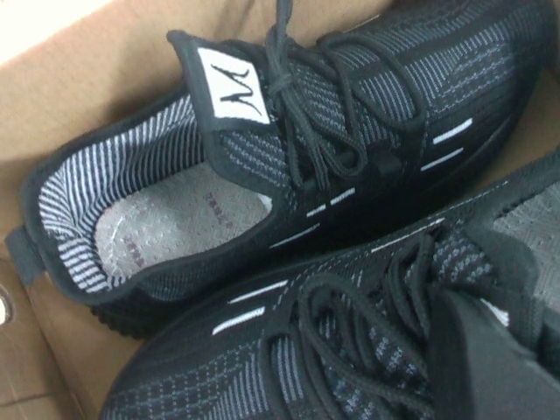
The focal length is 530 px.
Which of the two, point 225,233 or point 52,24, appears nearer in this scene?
point 52,24

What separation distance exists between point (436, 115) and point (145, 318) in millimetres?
165

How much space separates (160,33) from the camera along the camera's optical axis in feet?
0.720

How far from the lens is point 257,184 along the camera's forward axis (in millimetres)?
205

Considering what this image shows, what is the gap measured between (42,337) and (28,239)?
9.7 cm

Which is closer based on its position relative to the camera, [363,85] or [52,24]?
[52,24]

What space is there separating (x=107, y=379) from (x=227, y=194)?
0.118m

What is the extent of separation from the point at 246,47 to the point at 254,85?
0.68 inches

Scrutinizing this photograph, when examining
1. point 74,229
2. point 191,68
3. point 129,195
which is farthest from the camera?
point 129,195

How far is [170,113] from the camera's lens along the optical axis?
242mm

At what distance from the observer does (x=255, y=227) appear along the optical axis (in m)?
0.220

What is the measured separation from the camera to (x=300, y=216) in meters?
0.224

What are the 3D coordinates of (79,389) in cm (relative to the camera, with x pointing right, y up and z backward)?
(-10.5, -9.2, -28.3)

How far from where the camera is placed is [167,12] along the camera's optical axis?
0.214 metres

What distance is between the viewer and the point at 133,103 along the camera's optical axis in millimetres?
242

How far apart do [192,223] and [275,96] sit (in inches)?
3.90

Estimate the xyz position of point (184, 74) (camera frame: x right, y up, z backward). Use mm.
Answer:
(-32, 50, -186)

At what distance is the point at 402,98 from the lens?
0.235 metres

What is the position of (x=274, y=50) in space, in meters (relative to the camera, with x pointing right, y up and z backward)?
(-0.001, 0.065, -0.205)

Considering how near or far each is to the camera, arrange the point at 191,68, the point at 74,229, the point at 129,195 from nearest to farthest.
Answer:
the point at 191,68 < the point at 74,229 < the point at 129,195

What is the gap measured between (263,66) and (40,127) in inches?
3.94

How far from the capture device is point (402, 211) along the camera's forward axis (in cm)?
27.0

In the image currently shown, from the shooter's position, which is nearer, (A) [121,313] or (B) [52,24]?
(B) [52,24]
